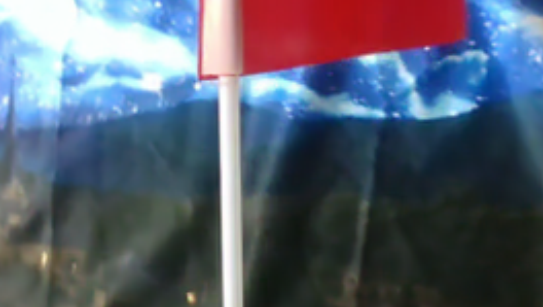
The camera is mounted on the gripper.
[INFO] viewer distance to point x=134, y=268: 0.615 m.
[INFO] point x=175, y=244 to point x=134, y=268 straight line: 0.035 m.
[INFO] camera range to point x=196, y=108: 0.576 m.
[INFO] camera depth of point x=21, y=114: 0.600 m.
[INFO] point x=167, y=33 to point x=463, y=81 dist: 0.180 m.
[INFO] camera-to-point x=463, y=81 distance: 0.540 m.
